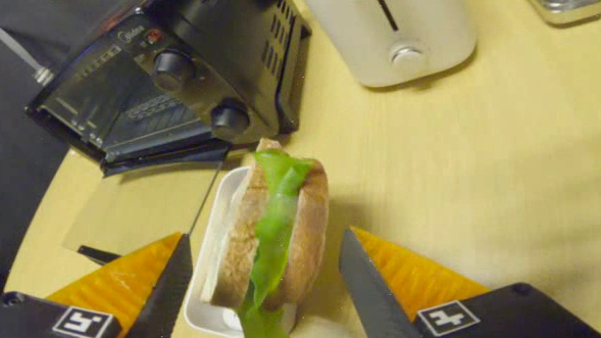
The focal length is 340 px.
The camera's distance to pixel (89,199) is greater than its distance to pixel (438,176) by 295mm.
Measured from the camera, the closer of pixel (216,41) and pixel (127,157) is pixel (216,41).
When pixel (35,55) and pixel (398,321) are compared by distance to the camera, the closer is pixel (398,321).
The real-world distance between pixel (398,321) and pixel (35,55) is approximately 1305mm.
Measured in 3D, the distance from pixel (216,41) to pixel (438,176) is 199mm.
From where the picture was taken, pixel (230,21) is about 250mm away.
